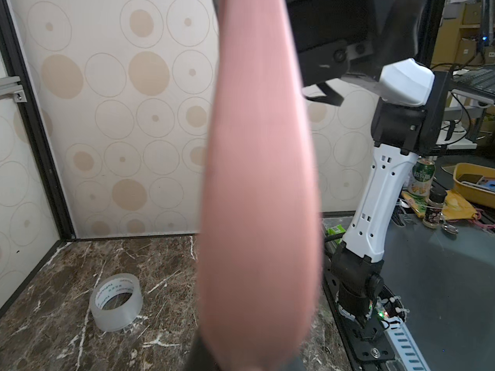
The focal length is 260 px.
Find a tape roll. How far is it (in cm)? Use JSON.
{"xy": [113, 319], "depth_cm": 7.3}
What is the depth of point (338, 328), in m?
0.51
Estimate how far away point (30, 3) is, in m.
0.62
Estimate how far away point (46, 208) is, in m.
0.76
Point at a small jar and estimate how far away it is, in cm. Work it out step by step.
Position in the image: (434, 202)
Edge pixels: (430, 228), (438, 188)
Size in the image = sqrt((438 - 430)^2 + (228 - 188)^2) = 41 px
Real size: about 11.7 cm
Depth = focal length * real size / size in the image = 260 * 11.7 / 41 = 74.2 cm
